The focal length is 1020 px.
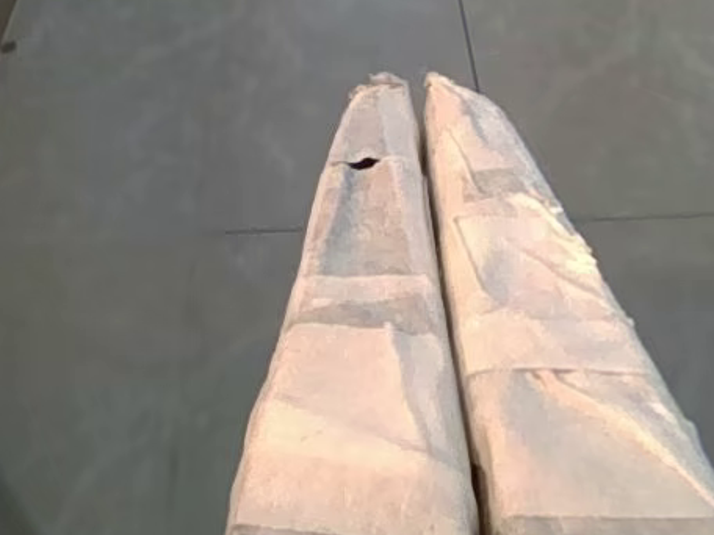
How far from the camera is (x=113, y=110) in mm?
1156

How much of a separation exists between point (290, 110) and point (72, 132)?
24.4 centimetres

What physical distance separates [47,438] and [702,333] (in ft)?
1.91

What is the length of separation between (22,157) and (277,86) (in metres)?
0.30

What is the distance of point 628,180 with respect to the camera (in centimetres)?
107.3

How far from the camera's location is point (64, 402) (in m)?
0.90

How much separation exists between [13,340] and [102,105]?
33.2 cm

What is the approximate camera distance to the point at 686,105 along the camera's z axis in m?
1.15

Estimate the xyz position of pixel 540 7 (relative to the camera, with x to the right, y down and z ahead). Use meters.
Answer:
(0.234, -0.331, 1.284)

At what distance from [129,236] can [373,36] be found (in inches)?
16.42

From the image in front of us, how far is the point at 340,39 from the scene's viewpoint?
4.074 ft

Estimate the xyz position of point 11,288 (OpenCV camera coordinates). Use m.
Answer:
(-0.330, 0.019, 0.983)

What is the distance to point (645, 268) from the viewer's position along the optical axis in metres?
0.99

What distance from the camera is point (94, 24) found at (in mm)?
1263

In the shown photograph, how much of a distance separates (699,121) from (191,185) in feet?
1.84

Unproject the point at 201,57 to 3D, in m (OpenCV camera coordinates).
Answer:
(-0.187, -0.254, 1.218)

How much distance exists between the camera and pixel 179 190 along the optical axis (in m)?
1.07

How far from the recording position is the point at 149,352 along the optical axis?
36.82 inches
